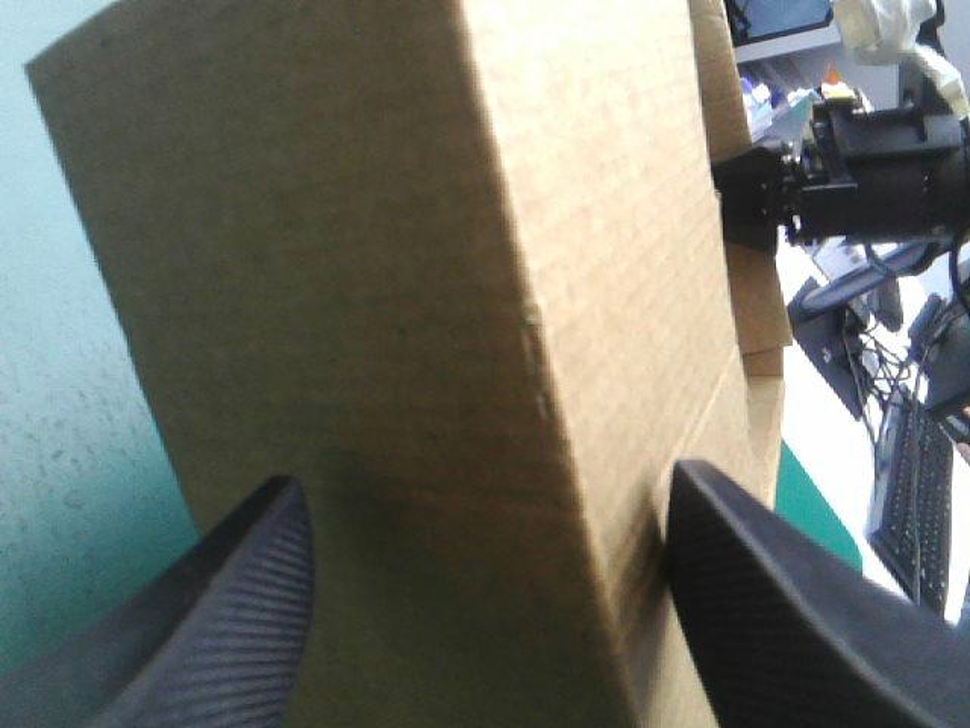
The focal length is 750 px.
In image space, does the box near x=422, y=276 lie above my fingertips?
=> Yes
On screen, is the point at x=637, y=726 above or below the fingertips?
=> Below
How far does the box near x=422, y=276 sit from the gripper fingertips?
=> Approximately 4.4 centimeters
